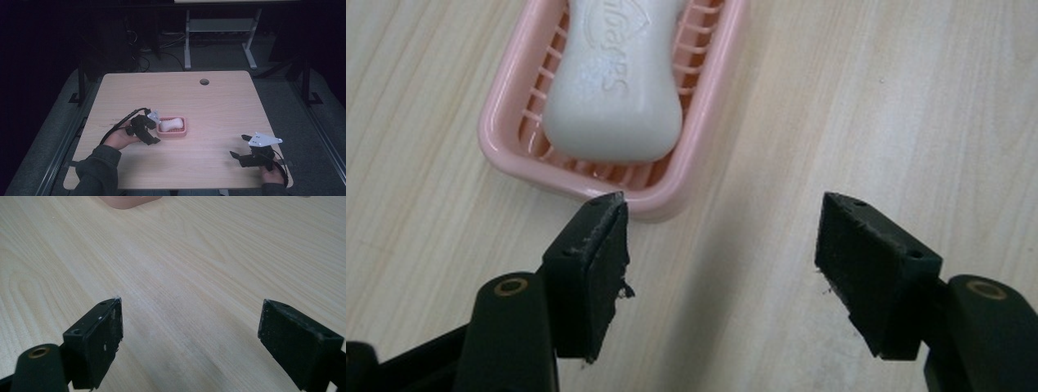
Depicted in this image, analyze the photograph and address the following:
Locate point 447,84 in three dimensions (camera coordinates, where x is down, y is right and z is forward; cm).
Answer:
(-5.5, -12.0, 17.3)

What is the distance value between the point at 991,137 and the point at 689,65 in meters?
0.139

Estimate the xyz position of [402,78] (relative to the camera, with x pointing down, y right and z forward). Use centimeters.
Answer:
(-5.8, -14.4, 17.4)

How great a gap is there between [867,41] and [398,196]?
233 millimetres

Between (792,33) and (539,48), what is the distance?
0.115 metres

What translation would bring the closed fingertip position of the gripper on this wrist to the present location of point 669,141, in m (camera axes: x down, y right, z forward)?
(-0.027, -0.017, 0.012)

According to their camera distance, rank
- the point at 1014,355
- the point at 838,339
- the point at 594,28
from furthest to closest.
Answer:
the point at 838,339, the point at 594,28, the point at 1014,355

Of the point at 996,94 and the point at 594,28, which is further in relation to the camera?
the point at 996,94

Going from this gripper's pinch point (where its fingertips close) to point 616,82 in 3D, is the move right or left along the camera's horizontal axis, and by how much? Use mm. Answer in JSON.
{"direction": "left", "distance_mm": 35}

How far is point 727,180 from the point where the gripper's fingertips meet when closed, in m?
0.050

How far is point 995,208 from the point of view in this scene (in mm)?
154

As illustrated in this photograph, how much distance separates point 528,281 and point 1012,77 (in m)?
0.213

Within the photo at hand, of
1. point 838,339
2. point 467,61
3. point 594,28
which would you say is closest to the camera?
point 594,28

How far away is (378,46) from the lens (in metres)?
0.177

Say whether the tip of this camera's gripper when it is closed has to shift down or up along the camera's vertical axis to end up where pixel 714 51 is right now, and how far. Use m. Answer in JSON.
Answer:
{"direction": "up", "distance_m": 0.063}

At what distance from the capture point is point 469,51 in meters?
0.174

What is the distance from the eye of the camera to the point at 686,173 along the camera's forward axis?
12.9cm

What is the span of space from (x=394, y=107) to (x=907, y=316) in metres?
0.226

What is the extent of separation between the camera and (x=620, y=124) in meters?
0.118

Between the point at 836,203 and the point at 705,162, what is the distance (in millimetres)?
78

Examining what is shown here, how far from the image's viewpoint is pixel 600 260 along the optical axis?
7.5 cm

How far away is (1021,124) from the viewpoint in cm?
15.8

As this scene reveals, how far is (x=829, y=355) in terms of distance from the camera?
14.9 cm

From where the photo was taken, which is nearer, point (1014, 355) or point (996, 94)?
point (1014, 355)

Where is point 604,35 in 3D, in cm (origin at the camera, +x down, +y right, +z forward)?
(-5.5, -3.0, 12.0)

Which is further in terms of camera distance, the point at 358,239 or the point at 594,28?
the point at 358,239

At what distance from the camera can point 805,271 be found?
6.06 inches
